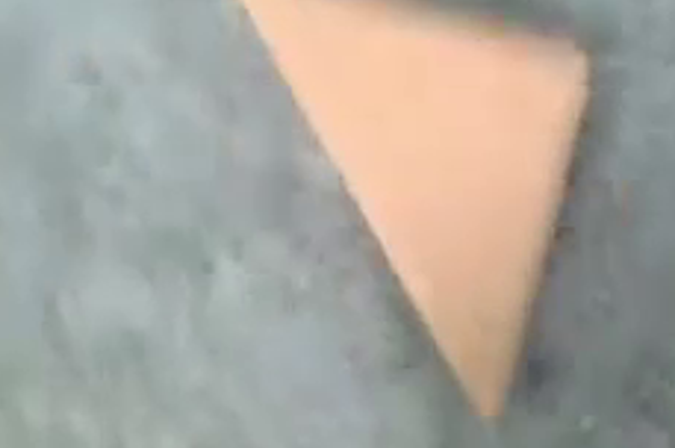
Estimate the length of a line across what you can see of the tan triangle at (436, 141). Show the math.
True size ≈ 2.6 cm
Edge pixels: (349, 192), (589, 54)
Size in pixels = sqrt((589 - 349)^2 + (192 - 54)^2) = 277 px
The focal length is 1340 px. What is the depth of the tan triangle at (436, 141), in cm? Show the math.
Depth = focal length * true size / size in pixels = 1340 * 2.6 / 277 = 12.6 cm
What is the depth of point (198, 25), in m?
0.130
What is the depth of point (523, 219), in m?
0.128
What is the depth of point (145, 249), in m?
0.133
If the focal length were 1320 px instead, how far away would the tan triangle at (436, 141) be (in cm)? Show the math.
Depth = focal length * true size / size in pixels = 1320 * 2.6 / 277 = 12.4 cm
